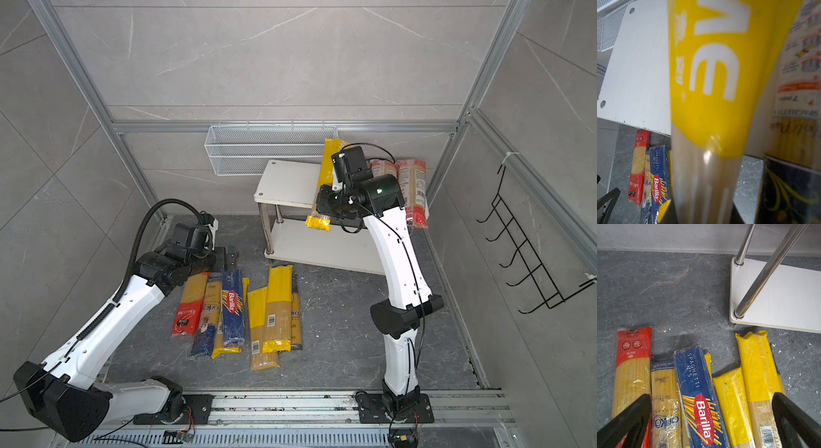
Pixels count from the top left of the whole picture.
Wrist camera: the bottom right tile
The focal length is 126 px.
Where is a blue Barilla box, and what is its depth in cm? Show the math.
Position in the image: (700, 398)
Edge pixels: (681, 404), (716, 395)
Apparent size = sqrt((716 - 681)^2 + (404 - 395)^2) = 36 px
Real size: about 7.3 cm
Depth = focal length * real size / apparent size = 126 * 7.3 / 36 = 25.5 cm
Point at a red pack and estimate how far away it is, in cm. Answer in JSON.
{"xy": [633, 363], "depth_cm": 28.8}
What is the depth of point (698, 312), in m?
0.383
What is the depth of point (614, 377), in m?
0.286
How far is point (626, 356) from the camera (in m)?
0.291
